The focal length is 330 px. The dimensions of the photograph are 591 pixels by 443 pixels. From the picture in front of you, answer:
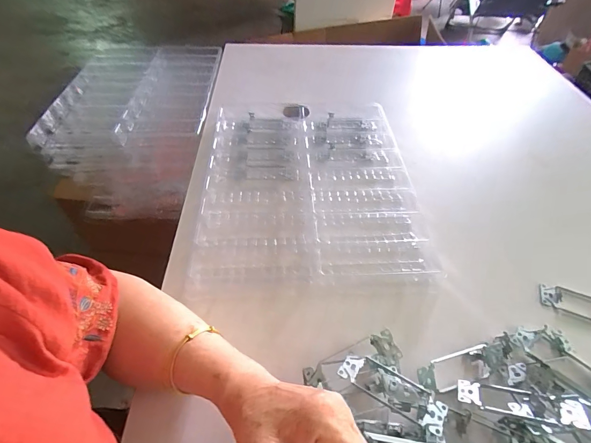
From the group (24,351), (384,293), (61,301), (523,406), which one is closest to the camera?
(24,351)

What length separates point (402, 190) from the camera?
1.735 ft

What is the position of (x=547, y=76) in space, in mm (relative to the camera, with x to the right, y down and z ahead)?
(634, -364, 823)

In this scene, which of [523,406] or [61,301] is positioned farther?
[523,406]

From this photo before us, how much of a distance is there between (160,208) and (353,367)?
656mm

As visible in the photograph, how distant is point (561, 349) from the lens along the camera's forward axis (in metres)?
0.389

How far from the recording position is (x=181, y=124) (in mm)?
722

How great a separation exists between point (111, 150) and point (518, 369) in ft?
2.542

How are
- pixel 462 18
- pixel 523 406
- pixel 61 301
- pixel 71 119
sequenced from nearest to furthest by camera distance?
pixel 61 301
pixel 523 406
pixel 71 119
pixel 462 18

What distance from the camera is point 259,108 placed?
702 mm

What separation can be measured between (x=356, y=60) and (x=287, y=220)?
654 mm

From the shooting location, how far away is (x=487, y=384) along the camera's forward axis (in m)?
0.361

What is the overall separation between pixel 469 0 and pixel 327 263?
95.15 inches

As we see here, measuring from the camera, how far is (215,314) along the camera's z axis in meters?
0.416

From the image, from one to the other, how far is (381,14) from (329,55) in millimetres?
842

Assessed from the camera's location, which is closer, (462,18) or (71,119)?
(71,119)

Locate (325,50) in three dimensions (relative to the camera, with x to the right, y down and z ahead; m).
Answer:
(0.086, -0.489, 0.937)

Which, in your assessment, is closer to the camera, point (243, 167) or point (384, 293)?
point (384, 293)

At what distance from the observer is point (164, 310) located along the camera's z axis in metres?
0.345

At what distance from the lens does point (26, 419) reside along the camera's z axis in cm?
19.7

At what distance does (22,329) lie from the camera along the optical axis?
238 millimetres

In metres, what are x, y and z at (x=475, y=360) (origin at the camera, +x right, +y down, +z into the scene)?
(0.210, 0.162, 0.384)

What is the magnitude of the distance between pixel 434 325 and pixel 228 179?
15.26 inches
